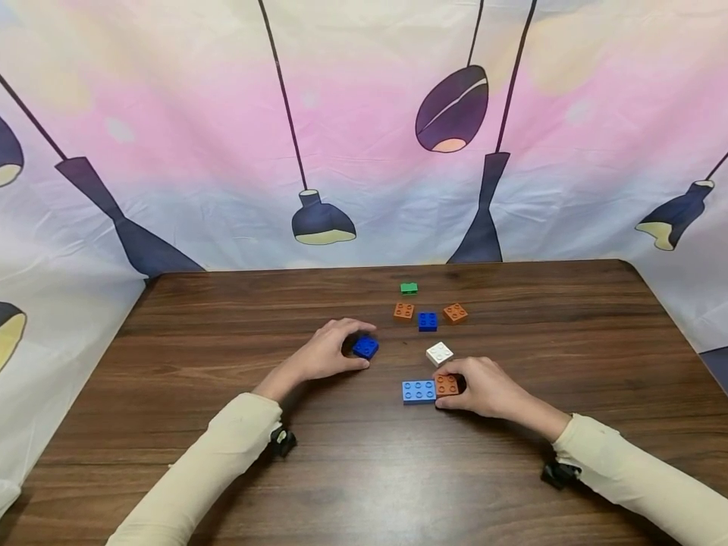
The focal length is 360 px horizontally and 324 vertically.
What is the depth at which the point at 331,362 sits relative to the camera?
20.58 inches

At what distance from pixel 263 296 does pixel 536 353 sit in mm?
514

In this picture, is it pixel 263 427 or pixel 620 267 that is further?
pixel 620 267

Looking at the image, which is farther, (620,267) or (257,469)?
(620,267)

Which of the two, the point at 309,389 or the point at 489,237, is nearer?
the point at 309,389

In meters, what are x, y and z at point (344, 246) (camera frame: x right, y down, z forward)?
(-0.037, -0.057, 0.687)

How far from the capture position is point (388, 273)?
0.747 meters

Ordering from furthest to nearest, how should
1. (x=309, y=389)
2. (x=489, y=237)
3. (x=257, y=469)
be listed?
(x=489, y=237), (x=309, y=389), (x=257, y=469)

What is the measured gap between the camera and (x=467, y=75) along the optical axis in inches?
16.75

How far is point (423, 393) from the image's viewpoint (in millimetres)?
526

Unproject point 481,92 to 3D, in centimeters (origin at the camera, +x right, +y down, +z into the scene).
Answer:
(15.3, -26.0, 45.3)

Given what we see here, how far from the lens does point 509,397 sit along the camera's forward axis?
0.435 metres

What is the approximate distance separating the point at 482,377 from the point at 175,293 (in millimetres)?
604

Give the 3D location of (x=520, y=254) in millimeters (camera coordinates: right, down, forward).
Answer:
(321, -41, 707)

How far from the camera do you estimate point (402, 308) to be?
0.642m

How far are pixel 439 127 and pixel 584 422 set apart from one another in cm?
44.6

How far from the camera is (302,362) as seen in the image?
0.507m

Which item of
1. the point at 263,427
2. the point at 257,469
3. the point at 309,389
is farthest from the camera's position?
the point at 309,389

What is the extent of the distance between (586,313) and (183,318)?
0.742 metres

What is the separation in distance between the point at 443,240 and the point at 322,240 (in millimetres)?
230

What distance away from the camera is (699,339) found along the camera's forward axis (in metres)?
0.536

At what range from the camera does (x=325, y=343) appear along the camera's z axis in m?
0.529

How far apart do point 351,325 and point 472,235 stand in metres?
0.296
